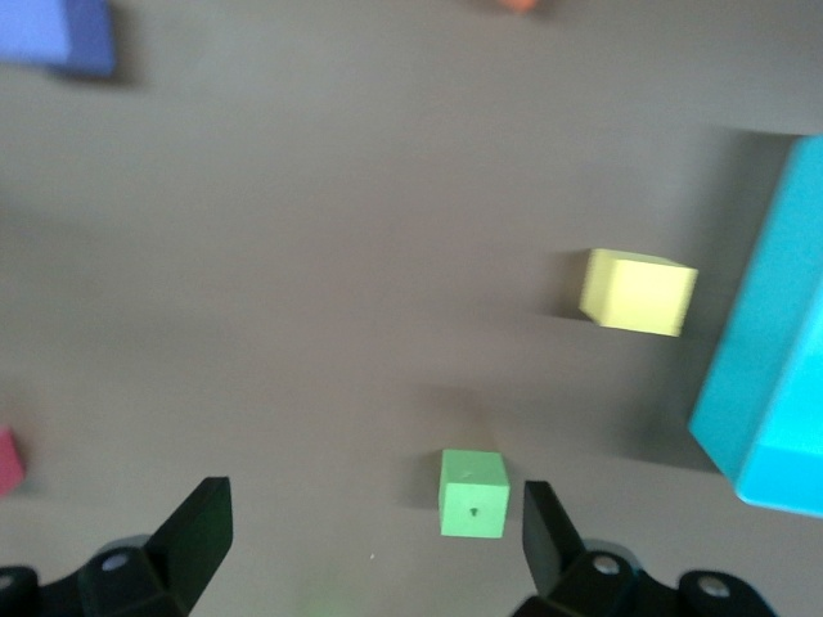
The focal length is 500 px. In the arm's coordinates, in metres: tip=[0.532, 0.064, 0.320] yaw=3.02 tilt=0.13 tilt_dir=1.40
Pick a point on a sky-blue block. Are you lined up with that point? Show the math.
Sky-blue block: pixel (759, 411)
Where the gripper would land: (401, 290)
Offset right in the picture: about 0.301 m
Offset up in the picture: about -0.091 m
Picture right, in the arm's axes = (cos(yaw), sin(yaw)) = (cos(3.02), sin(3.02)) = (-0.993, 0.121)
Picture up, in the arm's axes = (-sin(yaw), cos(yaw)) = (-0.121, -0.993)
Move = offset right * picture right + offset up * picture up = 0.301 * (-0.993, 0.121) + (-0.091) * (-0.121, -0.993) = (-0.288, 0.127) m
New position = tip + move = (0.532, 0.064) + (-0.288, 0.127) = (0.244, 0.191) m
Length of the move = sqrt((-0.288)^2 + 0.127^2) = 0.315 m
Lined up (within 0.02 m)? 0.315 >= 0.02, so no
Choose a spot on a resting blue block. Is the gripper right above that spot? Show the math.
Resting blue block: pixel (64, 35)
Where the gripper would land: (401, 290)
Offset right in the picture: about -0.242 m
Offset up in the picture: about 0.210 m
Picture right, in the arm's axes = (cos(yaw), sin(yaw)) = (cos(3.02), sin(3.02)) = (-0.993, 0.121)
Picture up, in the arm's axes = (-sin(yaw), cos(yaw)) = (-0.121, -0.993)
Move = offset right * picture right + offset up * picture up = -0.242 * (-0.993, 0.121) + 0.210 * (-0.121, -0.993) = (0.215, -0.238) m
New position = tip + move = (0.532, 0.064) + (0.215, -0.238) = (0.747, -0.174) m
Length of the move = sqrt(0.215^2 + (-0.238)^2) = 0.321 m
Lined up (within 0.02 m)? 0.321 >= 0.02, so no
